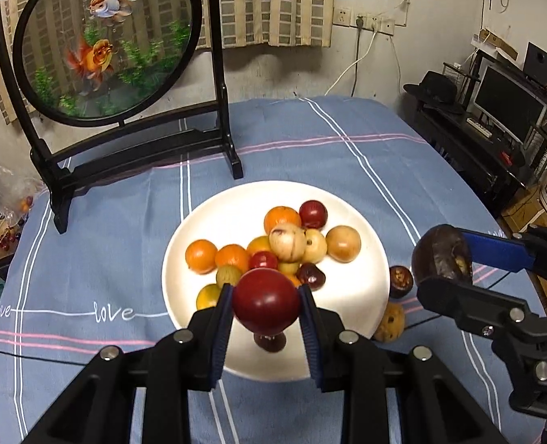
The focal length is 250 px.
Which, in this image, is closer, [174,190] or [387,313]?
[387,313]

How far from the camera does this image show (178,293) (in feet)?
0.816

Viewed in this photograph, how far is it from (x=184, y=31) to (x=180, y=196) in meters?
0.260

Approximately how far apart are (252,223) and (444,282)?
266 mm

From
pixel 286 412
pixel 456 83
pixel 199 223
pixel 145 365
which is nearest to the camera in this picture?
pixel 145 365

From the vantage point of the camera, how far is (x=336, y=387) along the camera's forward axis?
0.066 metres

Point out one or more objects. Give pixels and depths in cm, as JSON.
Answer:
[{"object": "brown speckled fruit", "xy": [391, 322], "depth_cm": 23.0}, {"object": "white plate", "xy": [192, 228], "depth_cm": 30.2}, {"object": "blue striped tablecloth", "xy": [305, 139], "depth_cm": 45.7}, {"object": "black-framed goldfish screen", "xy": [102, 46], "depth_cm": 22.2}, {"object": "round red fruit", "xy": [265, 298], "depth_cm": 10.3}]

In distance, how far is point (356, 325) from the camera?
23.5 centimetres

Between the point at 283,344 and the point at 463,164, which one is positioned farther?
the point at 463,164

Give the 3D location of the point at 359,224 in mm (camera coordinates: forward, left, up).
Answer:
(309, -111, -3)

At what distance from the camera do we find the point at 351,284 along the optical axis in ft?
0.908

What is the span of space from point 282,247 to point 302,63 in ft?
3.256

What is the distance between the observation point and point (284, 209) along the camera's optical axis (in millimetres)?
301

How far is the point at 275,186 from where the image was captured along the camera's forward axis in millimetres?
348

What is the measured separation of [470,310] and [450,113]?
1179 millimetres

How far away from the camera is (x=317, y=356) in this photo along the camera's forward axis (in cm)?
7.5

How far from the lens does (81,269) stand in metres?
0.276

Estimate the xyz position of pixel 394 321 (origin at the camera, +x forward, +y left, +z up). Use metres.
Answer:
(0.230, -0.131, -0.106)
